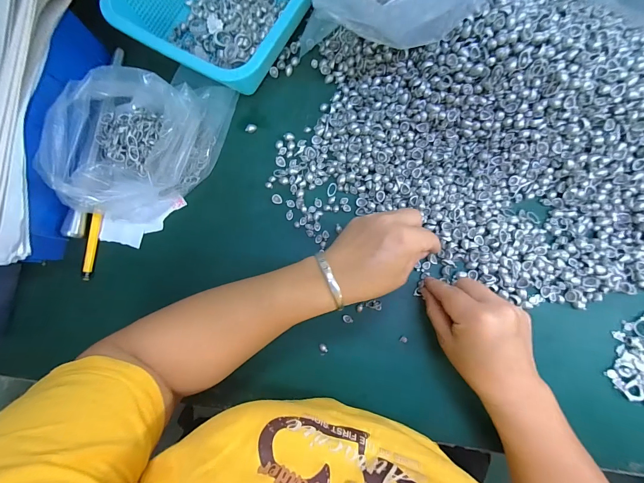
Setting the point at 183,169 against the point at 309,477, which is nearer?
the point at 309,477

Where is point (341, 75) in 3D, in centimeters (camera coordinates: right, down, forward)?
(2.3, -20.1, 36.4)

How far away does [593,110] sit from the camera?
29.8cm

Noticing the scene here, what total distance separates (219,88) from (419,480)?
42.9cm

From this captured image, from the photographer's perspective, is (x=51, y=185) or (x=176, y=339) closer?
(x=176, y=339)

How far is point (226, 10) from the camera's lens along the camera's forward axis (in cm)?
37.5

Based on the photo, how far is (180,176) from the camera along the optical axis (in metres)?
0.35

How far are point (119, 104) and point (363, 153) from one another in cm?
31.0

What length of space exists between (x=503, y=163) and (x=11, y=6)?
0.48m

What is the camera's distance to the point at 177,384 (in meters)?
0.23

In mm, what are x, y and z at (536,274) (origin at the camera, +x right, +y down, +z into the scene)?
(230, 36, 322)

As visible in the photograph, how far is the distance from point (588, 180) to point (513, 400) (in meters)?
0.24

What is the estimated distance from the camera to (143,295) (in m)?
0.41

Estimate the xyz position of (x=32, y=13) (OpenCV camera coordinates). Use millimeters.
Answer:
(-255, -201, 265)

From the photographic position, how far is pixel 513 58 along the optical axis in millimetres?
299

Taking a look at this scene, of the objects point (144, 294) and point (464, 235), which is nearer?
point (464, 235)

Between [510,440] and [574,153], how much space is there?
11.16 inches

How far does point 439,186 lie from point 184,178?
0.960 feet

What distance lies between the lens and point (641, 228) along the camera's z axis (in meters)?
0.32

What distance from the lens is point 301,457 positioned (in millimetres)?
196

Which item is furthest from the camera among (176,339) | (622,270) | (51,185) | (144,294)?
(144,294)

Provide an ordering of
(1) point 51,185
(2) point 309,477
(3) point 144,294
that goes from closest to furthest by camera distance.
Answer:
(2) point 309,477 → (1) point 51,185 → (3) point 144,294

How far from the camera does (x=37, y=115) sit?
279 mm
